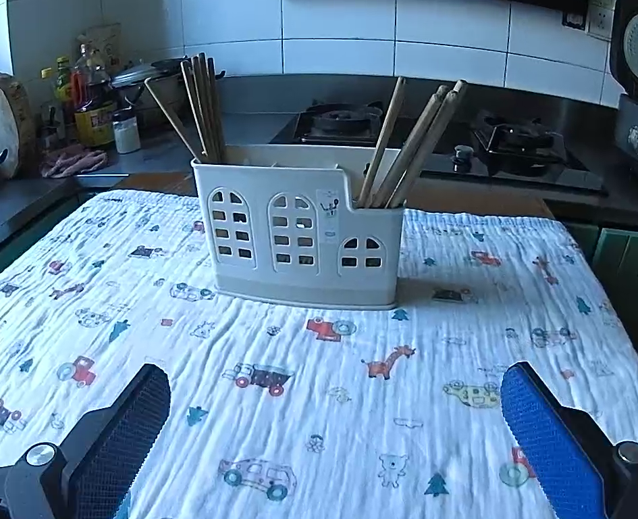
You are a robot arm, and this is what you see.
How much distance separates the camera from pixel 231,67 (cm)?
It's 117 centimeters away.
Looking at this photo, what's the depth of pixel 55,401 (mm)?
About 295 millimeters.
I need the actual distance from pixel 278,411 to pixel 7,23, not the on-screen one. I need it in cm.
Estimated: 118 centimeters.
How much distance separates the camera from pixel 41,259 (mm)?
Pixel 41,259 sits about 498 millimeters away.
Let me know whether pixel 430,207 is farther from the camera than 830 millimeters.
No.
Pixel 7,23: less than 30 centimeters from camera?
No.
